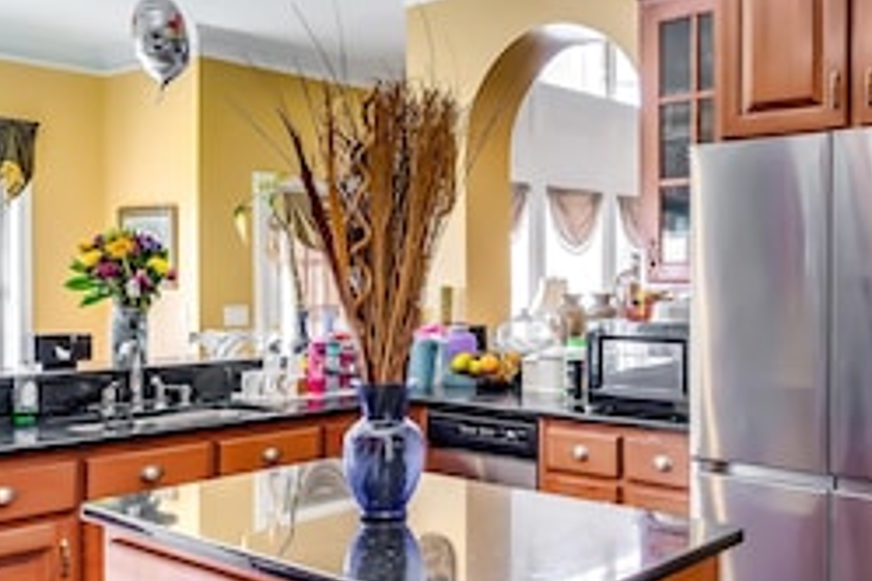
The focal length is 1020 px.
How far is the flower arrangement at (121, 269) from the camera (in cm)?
360.9
